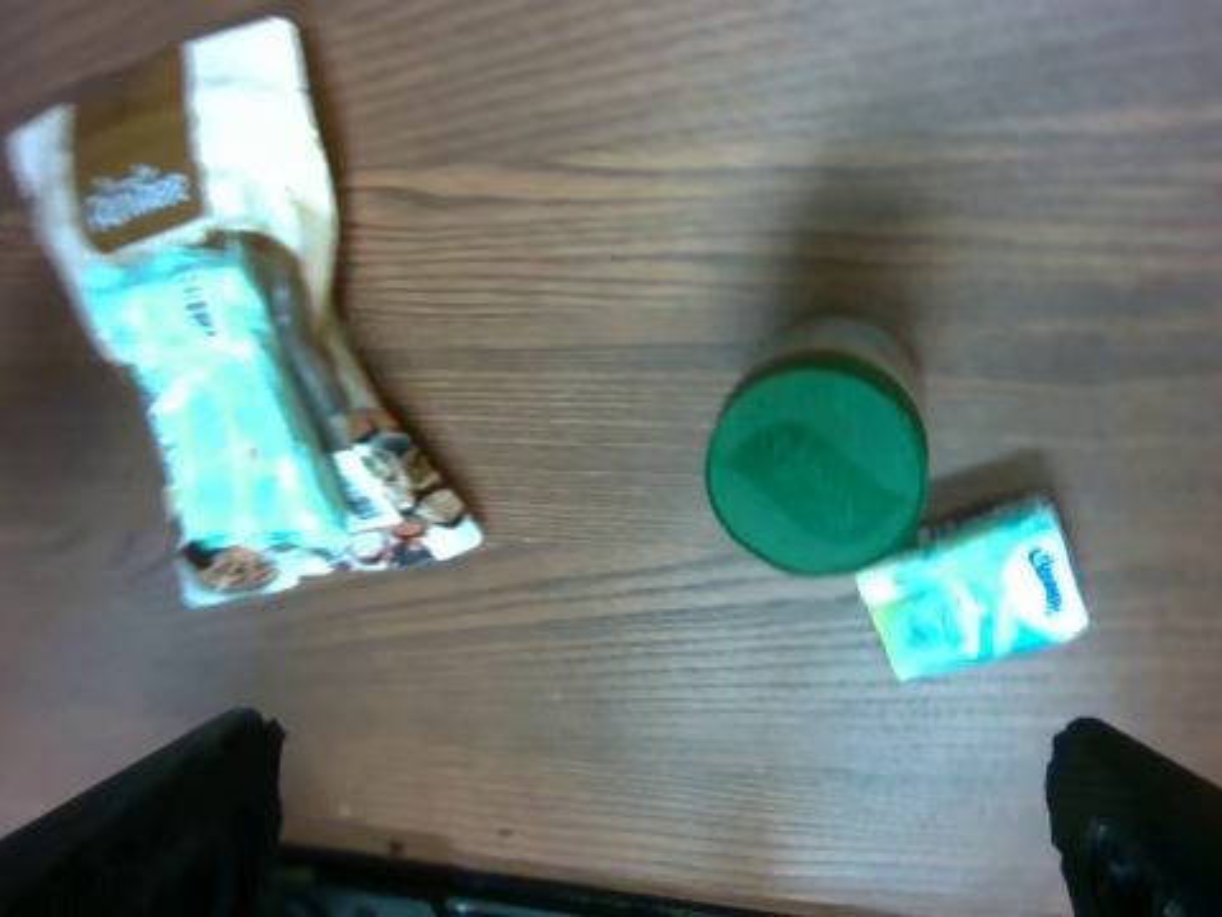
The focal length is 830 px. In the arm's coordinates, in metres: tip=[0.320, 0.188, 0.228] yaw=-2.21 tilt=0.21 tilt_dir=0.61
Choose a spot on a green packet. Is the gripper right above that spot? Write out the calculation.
Green packet: at (973, 599)
Spot straight below the gripper: (797, 392)
Error right in the image ~ 0.065 m
Error up in the image ~ -0.090 m
Image right, in the arm's axes = (cos(yaw), sin(yaw)) = (cos(-2.21), sin(-2.21)) = (-0.597, -0.803)
Image up, in the arm's axes = (-sin(yaw), cos(yaw)) = (0.803, -0.597)
Move = error right * image right + error up * image up = 0.065 * (-0.597, -0.803) + (-0.090) * (0.803, -0.597) = (-0.111, 0.002) m
Goal = tip + move = (0.320, 0.188) + (-0.111, 0.002) = (0.209, 0.190) m
Distance to move = sqrt((-0.111)**2 + 0.002**2) = 0.111 m
Lined up (within 0.02 m)? 0.111 >= 0.02, so no
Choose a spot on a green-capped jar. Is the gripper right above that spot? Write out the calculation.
Green-capped jar: at (821, 449)
Spot straight below the gripper: (797, 392)
Error right in the image ~ 0.008 m
Error up in the image ~ -0.017 m
Image right, in the arm's axes = (cos(yaw), sin(yaw)) = (cos(-2.21), sin(-2.21)) = (-0.597, -0.803)
Image up, in the arm's axes = (-sin(yaw), cos(yaw)) = (0.803, -0.597)
Move = error right * image right + error up * image up = 0.008 * (-0.597, -0.803) + (-0.017) * (0.803, -0.597) = (-0.018, 0.004) m
Goal = tip + move = (0.320, 0.188) + (-0.018, 0.004) = (0.302, 0.192) m
Distance to move = sqrt((-0.018)**2 + 0.004**2) = 0.018 m
Lined up (within 0.02 m)? 0.018 < 0.02, so yes
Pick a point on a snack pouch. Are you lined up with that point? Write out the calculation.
Snack pouch: at (169, 169)
Spot straight below the gripper: (797, 392)
Error right in the image ~ -0.244 m
Error up in the image ~ 0.058 m
Image right, in the arm's axes = (cos(yaw), sin(yaw)) = (cos(-2.21), sin(-2.21)) = (-0.597, -0.803)
Image up, in the arm's axes = (-sin(yaw), cos(yaw)) = (0.803, -0.597)
Move = error right * image right + error up * image up = -0.244 * (-0.597, -0.803) + 0.058 * (0.803, -0.597) = (0.192, 0.161) m
Goal = tip + move = (0.320, 0.188) + (0.192, 0.161) = (0.512, 0.349) m
Distance to move = sqrt(0.192**2 + 0.161**2) = 0.251 m
Lined up (within 0.02 m)? 0.251 >= 0.02, so no
